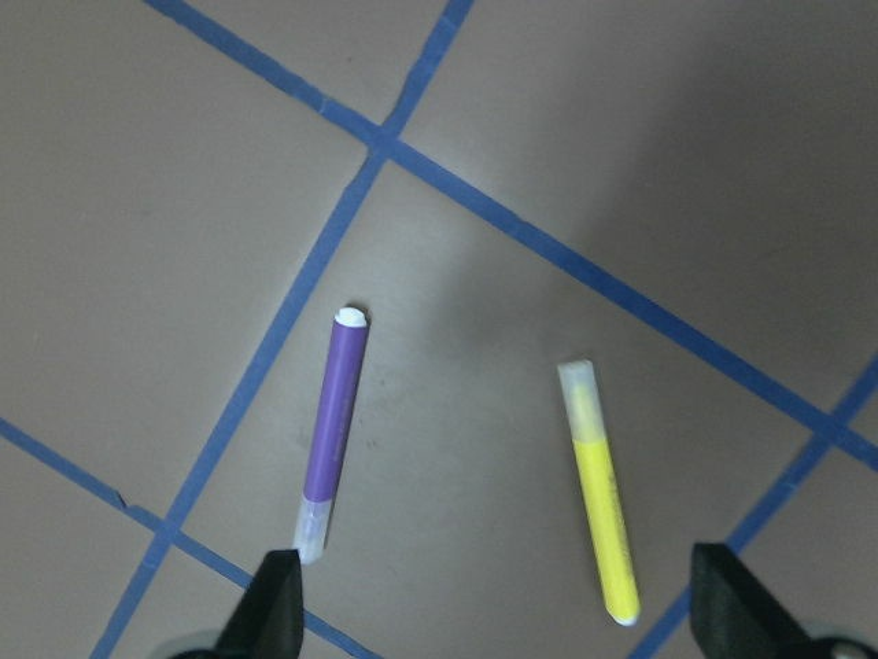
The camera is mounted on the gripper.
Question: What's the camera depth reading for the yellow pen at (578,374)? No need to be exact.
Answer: approx. 29 centimetres

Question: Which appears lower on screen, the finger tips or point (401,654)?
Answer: point (401,654)

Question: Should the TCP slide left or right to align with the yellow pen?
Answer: right

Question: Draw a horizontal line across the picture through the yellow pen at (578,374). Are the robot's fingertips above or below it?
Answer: below

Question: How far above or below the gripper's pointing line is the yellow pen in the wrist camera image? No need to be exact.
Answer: up: 2 centimetres

